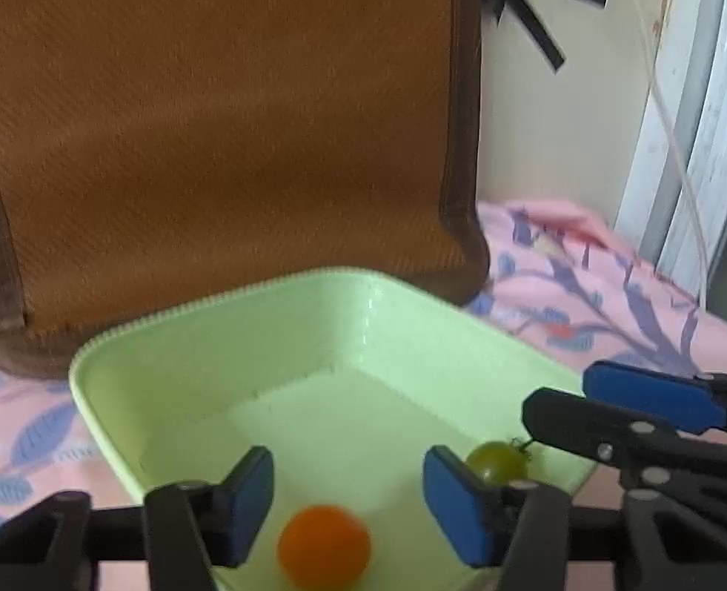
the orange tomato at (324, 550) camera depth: 16.5 centimeters.
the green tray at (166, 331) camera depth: 21.9 centimeters.
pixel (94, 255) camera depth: 32.5 centimeters.
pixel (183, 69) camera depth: 30.1 centimeters.
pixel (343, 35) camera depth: 33.2 centimeters.
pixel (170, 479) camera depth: 20.6 centimeters.
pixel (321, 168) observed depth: 36.8 centimeters.
